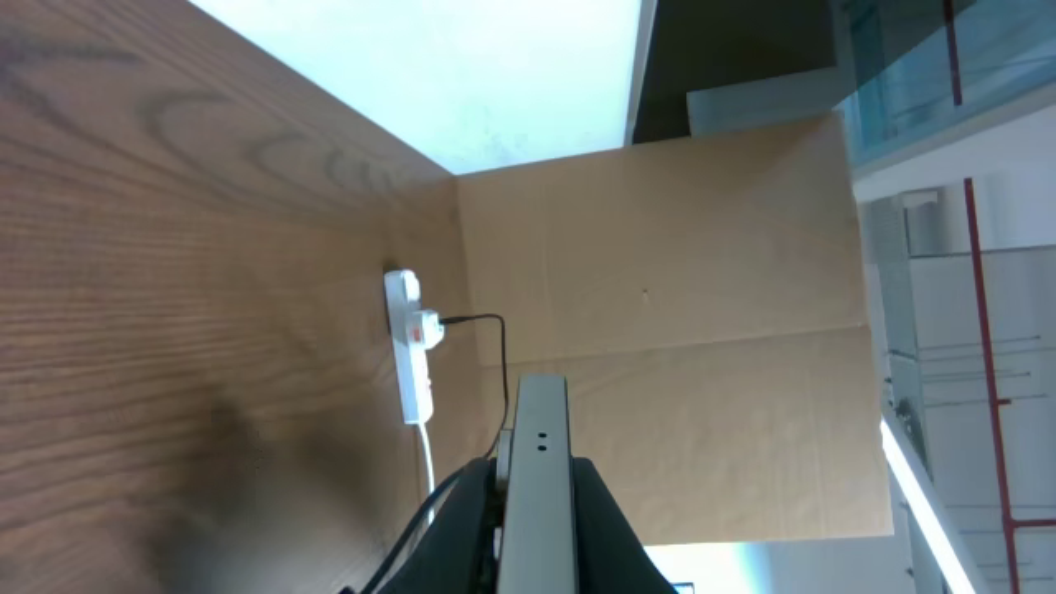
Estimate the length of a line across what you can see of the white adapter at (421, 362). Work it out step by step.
True span ≈ 20.5 cm
Edge pixels: (407, 270), (430, 417)
Span in pixels = sqrt((430 - 407)^2 + (417 - 270)^2) = 149 px
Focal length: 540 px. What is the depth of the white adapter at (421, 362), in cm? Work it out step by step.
Distance = focal length * true span / span in pixels = 540 * 20.5 / 149 = 74.3 cm
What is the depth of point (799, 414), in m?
1.029
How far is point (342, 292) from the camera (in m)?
0.595
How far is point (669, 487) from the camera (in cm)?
107.7
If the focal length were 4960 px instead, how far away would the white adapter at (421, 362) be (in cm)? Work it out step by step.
Distance = focal length * true span / span in pixels = 4960 * 20.5 / 149 = 682.4 cm
